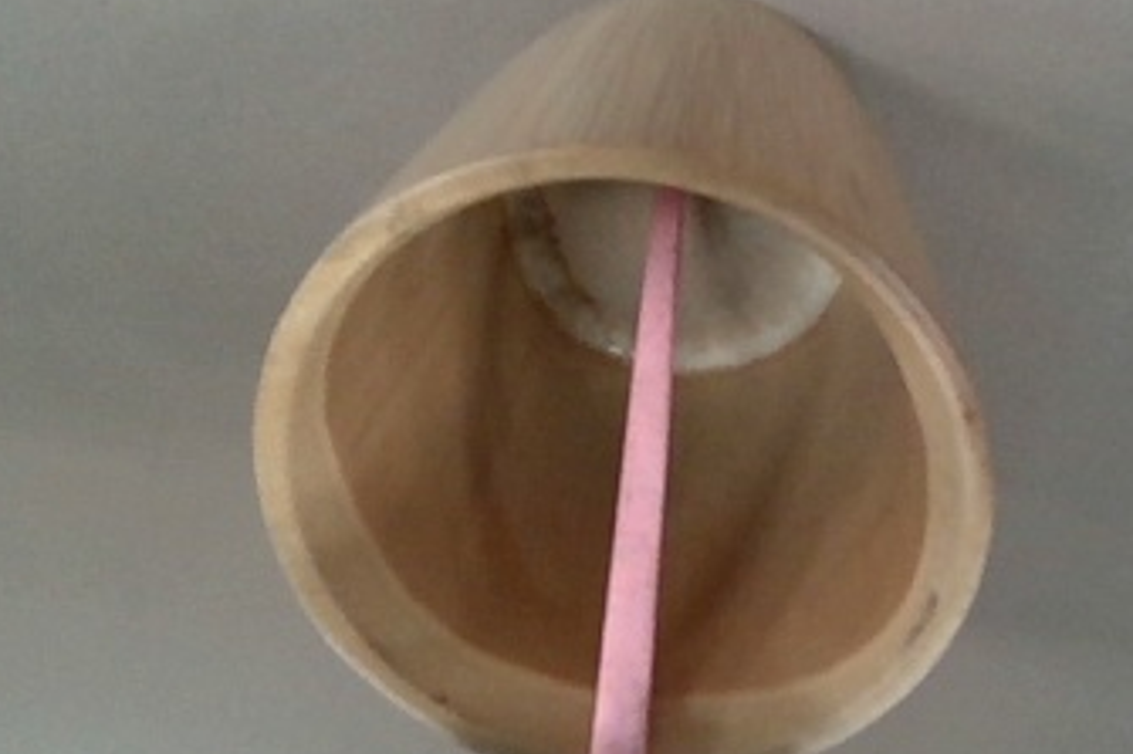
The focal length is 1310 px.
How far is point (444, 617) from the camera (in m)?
0.160
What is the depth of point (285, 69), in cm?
25.1
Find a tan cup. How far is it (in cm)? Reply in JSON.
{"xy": [444, 383], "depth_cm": 18.8}
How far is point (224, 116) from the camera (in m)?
0.255
